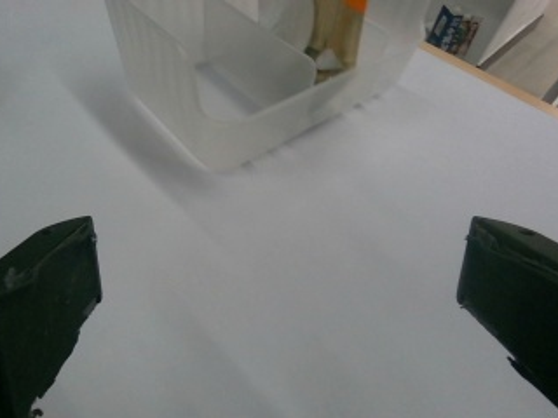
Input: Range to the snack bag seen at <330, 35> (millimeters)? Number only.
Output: 263
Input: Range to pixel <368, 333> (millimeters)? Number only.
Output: 209
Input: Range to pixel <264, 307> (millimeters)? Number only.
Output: 208
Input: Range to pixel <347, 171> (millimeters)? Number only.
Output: 283
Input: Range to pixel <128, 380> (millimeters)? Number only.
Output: 173
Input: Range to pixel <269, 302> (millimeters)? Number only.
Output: 210
